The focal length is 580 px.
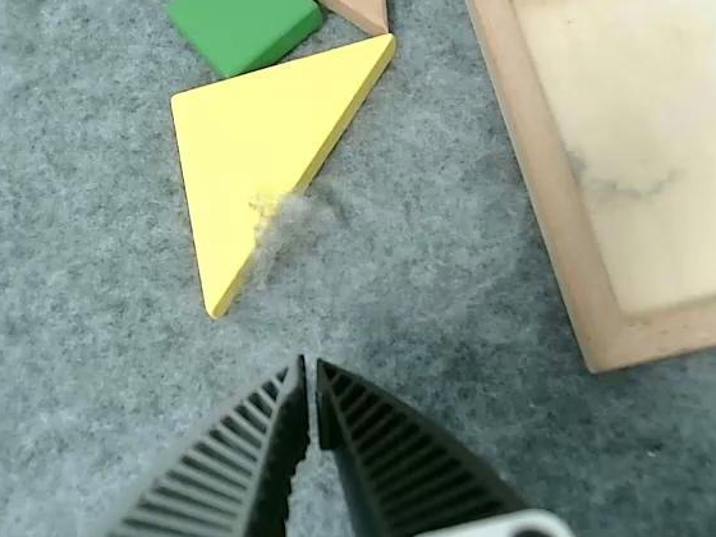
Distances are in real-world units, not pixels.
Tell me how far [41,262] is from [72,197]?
2.1 centimetres

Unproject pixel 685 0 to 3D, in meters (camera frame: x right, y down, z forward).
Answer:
(0.093, -0.076, 0.165)

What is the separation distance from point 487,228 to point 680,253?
1.91 inches

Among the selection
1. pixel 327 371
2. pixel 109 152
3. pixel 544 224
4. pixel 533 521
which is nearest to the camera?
pixel 533 521

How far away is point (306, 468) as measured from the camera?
0.144 metres

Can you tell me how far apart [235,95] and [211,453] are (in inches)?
4.35

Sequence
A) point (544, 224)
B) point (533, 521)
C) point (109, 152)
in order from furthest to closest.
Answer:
1. point (109, 152)
2. point (544, 224)
3. point (533, 521)

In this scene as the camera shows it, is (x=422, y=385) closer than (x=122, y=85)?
Yes

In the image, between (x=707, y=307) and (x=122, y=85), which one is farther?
(x=122, y=85)

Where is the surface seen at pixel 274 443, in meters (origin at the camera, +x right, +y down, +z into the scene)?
(-0.014, 0.030, 0.098)

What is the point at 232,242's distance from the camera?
0.159 m

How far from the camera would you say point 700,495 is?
0.132 m

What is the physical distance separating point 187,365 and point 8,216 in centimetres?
7.5

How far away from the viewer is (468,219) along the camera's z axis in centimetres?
15.8

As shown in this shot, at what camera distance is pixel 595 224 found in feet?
0.494

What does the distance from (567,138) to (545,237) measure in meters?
0.031

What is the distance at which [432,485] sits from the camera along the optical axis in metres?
0.086

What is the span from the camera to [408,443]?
0.317 ft

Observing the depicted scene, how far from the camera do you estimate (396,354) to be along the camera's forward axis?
0.492 feet

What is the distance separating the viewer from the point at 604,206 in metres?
0.151

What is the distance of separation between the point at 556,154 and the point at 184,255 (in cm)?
10.6

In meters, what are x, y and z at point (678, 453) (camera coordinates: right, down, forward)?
(0.076, 0.044, 0.135)

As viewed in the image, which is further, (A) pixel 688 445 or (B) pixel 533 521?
(A) pixel 688 445
